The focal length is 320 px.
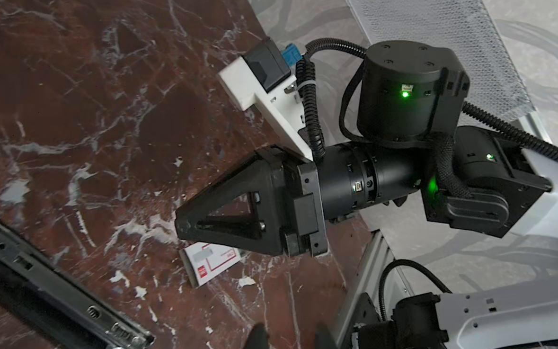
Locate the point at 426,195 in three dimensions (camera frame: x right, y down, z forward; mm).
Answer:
(122, 16, 260)

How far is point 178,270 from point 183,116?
18.4 cm

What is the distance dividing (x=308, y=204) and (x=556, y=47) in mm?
613

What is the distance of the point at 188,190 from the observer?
0.382 m

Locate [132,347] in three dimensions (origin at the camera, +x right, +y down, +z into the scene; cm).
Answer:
(-10.8, 12.0, 24.6)

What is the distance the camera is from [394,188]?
0.263 meters

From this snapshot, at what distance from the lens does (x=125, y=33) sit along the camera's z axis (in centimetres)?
39.7

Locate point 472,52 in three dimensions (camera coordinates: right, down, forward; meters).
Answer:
(0.339, -0.199, 0.537)

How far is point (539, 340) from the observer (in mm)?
357

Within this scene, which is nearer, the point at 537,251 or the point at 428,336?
the point at 428,336

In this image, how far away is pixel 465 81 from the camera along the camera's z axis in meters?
0.207

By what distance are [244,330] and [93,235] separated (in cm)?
18.6

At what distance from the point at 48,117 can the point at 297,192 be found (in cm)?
23.8

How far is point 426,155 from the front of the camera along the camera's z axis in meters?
0.257

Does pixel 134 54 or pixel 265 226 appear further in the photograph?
pixel 134 54

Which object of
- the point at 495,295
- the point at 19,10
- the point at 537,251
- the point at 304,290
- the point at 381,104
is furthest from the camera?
the point at 537,251

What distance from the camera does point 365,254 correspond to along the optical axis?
672 millimetres

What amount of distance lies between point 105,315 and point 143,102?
0.223m

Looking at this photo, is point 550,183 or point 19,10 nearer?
point 550,183

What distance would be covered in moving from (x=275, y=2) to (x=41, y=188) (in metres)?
0.639

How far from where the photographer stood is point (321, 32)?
2.339 feet

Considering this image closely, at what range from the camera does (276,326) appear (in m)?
0.407

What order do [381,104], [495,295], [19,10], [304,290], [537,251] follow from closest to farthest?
[381,104]
[19,10]
[495,295]
[304,290]
[537,251]
